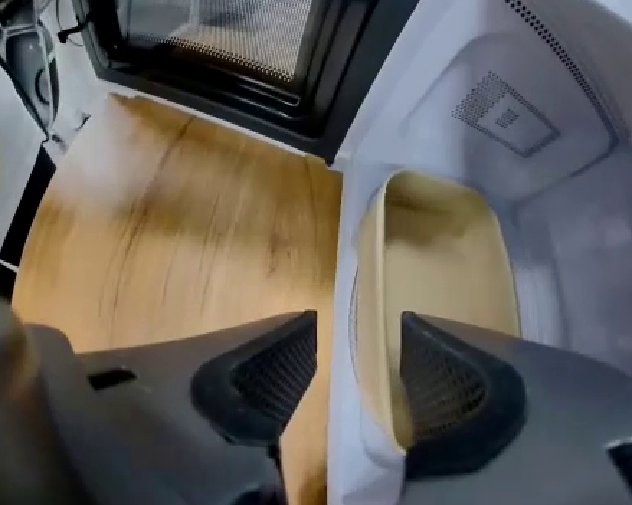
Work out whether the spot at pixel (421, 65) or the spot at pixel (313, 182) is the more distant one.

the spot at pixel (313, 182)

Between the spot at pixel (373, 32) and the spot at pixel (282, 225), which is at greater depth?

the spot at pixel (282, 225)

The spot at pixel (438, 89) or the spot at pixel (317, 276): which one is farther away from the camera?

the spot at pixel (317, 276)

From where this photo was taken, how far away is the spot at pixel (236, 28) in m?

0.109 m

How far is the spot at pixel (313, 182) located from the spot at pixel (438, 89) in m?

0.144 m

